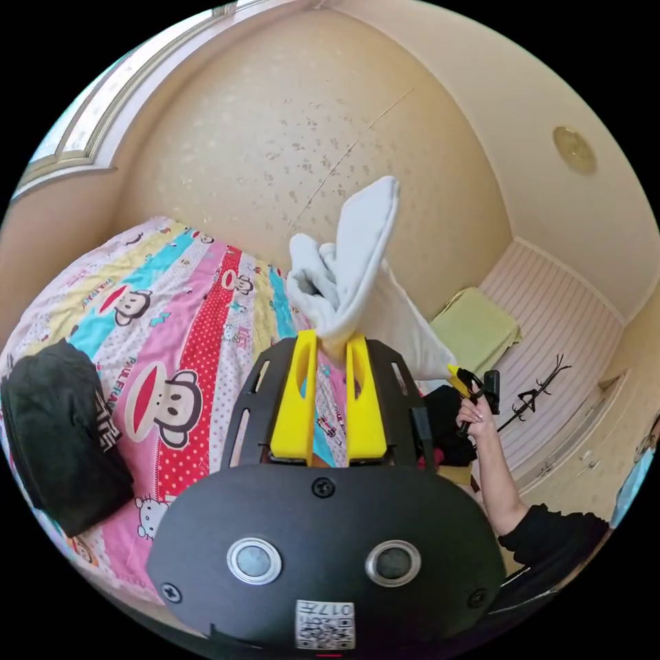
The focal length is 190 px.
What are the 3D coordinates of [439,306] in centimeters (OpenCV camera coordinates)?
(123.9, -36.3, 203.5)

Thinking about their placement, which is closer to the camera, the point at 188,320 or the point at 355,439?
the point at 355,439

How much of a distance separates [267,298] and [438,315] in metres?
1.939

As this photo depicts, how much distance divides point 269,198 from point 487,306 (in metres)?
2.271

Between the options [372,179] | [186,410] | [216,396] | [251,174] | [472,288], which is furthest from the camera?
[472,288]

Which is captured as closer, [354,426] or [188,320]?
[354,426]

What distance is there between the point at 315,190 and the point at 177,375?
121.9 centimetres

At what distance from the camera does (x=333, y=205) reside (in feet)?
3.608

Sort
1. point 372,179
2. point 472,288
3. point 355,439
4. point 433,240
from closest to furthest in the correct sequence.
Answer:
1. point 355,439
2. point 372,179
3. point 433,240
4. point 472,288

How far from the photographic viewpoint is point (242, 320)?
0.656 m

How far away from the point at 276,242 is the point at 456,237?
1637 mm

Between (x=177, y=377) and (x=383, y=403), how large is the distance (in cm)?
48.6

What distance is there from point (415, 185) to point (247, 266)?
132.5 centimetres

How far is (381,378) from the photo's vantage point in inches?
3.53

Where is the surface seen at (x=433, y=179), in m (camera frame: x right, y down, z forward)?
(0.785, -1.232, 1.085)

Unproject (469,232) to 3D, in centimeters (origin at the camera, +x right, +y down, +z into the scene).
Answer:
(137.1, -105.3, 148.1)

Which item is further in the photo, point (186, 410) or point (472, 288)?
point (472, 288)

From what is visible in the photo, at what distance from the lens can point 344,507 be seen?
0.041 metres

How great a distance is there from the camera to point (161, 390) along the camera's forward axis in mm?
313

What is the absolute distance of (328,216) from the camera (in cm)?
114.7

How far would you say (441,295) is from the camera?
6.321ft

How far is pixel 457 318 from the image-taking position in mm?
1905

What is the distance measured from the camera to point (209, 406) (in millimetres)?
368
